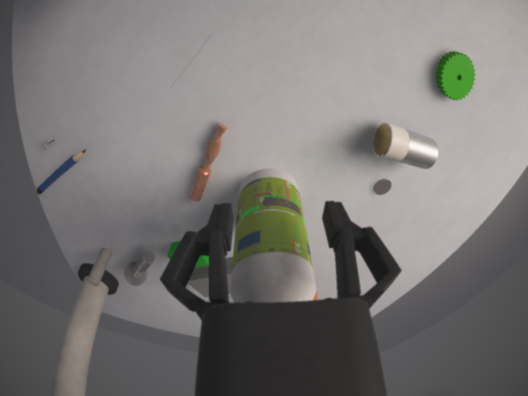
**Question:** What's the range from the camera to the bottle located at column 271, row 242? Round it.
**Answer:** 0.17 meters

**Question:** how far is the pencil located at column 59, row 172 in front of gripper along the direction its pointing
Round it.
**Answer:** 0.07 meters

**Question:** how far the coin located at column 382, row 186 from gripper fingers
Round it.
**Answer:** 0.16 meters

**Question:** Is the bolt located at column 139, row 269 within a radius of 0.6 meters around the gripper fingertips?
**Answer:** Yes

**Question:** I'd like the distance from the camera to the drill bit located at column 206, row 169. Round it.
**Answer:** 0.23 meters

**Question:** The cylinder located at column 99, row 267, left of the hand or right of it?
**Answer:** Left

**Question:** Advance the TCP 0.07 meters along its approach direction: would it remain short of the battery located at column 404, row 146?
**Answer:** No

